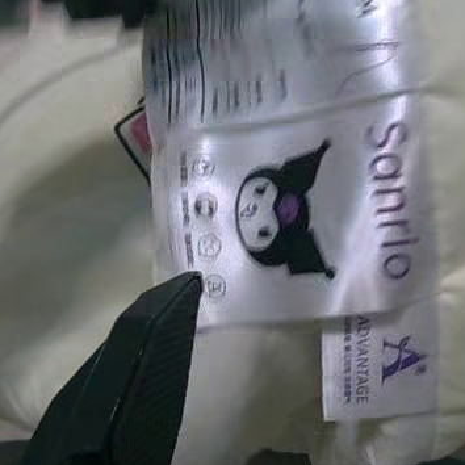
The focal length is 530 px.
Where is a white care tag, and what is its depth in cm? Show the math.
Position in the image: (380, 356)
Opposite edges: (322, 361), (436, 358)
Span in pixels = √((436 − 322)² + (361 − 358)²) = 114 px
True span ≈ 3.3 cm
Distance from the camera = focal length × true span / span in pixels = 530 × 3.3 / 114 = 15.3 cm
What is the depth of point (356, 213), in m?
0.149
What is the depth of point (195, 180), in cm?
16.9
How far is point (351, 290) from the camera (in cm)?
14.9
